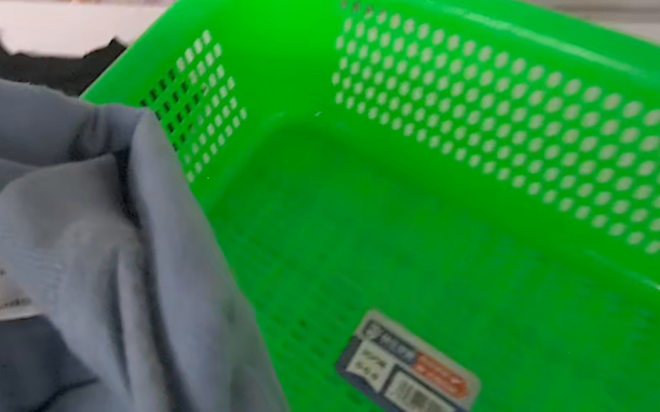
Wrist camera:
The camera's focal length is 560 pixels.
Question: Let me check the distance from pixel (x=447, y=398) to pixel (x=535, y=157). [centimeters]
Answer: 11 centimetres

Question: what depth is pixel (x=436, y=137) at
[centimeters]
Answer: 32 centimetres

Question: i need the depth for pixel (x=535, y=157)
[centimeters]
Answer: 31 centimetres

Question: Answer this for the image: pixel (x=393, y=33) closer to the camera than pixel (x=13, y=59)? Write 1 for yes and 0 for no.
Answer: 1

